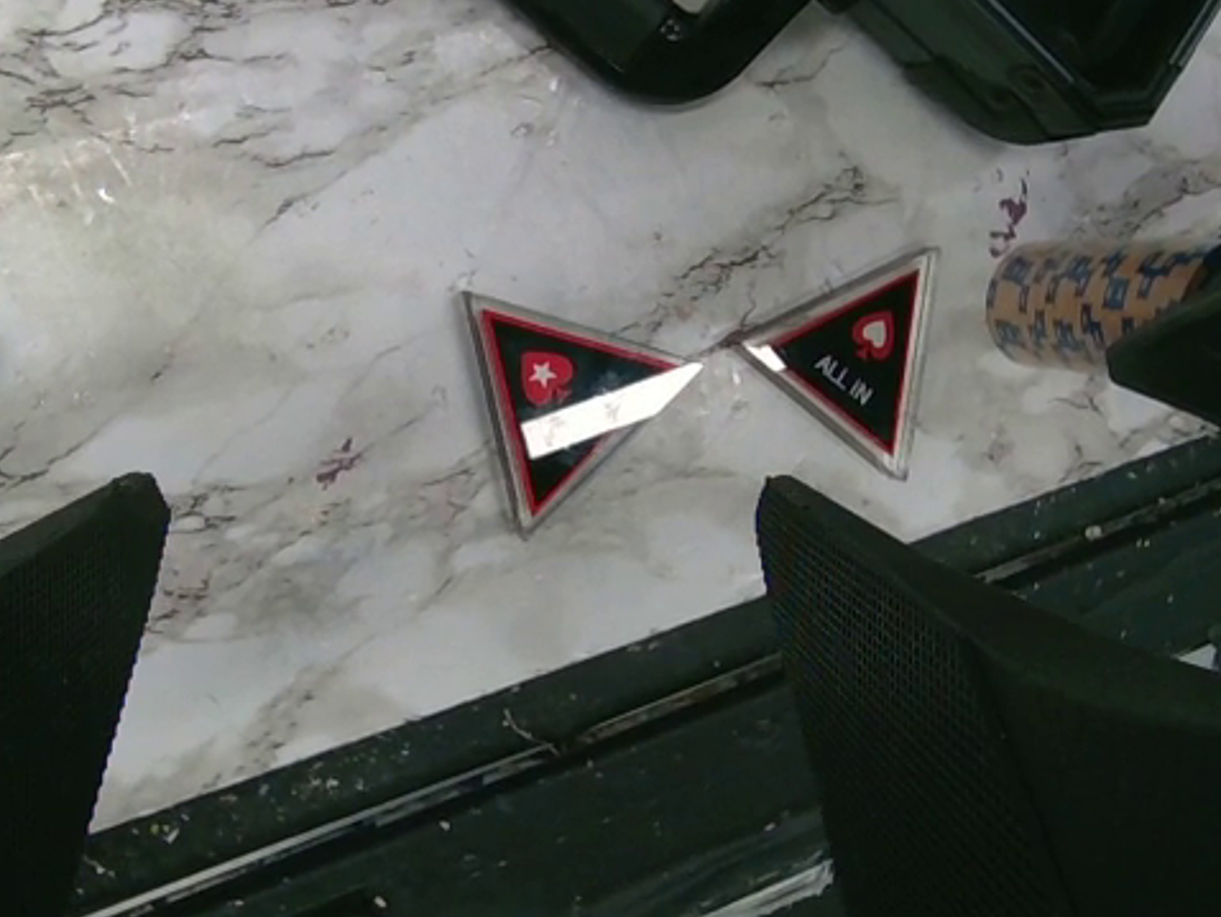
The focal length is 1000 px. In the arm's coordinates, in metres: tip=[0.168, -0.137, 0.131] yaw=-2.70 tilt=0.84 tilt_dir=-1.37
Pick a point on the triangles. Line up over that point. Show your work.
Triangles: at (563, 404)
Going straight down, the gripper lands at: (361, 412)
Gap right in the picture: about 0.054 m
Gap up in the picture: about 0.001 m
Picture right, in the arm's axes = (cos(yaw), sin(yaw)) = (cos(-2.70), sin(-2.70)) = (-0.904, -0.427)
Picture up, in the arm's axes = (-sin(yaw), cos(yaw)) = (0.427, -0.904)
Move = gap right * picture right + gap up * picture up = 0.054 * (-0.904, -0.427) + 0.001 * (0.427, -0.904) = (-0.048, -0.024) m
Goal = tip + move = (0.168, -0.137) + (-0.048, -0.024) = (0.120, -0.161) m
Length of the move = sqrt((-0.048)^2 + (-0.024)^2) = 0.054 m
Lined up already (within 0.02 m)? 0.054 >= 0.02, so no
